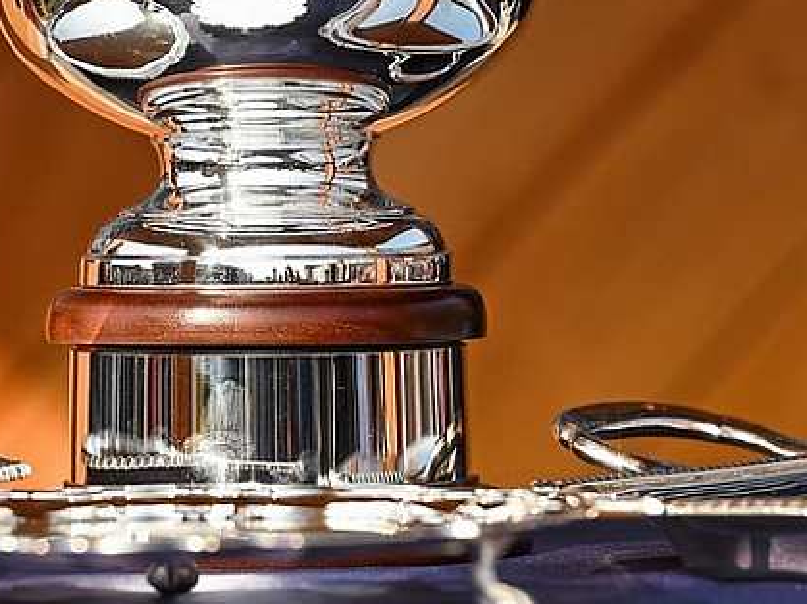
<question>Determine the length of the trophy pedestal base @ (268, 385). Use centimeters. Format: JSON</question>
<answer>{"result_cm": 16}</answer>
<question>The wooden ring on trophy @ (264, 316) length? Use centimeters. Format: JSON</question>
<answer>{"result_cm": 18}</answer>
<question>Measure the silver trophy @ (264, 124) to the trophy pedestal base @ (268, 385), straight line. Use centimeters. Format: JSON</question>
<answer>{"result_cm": 13}</answer>
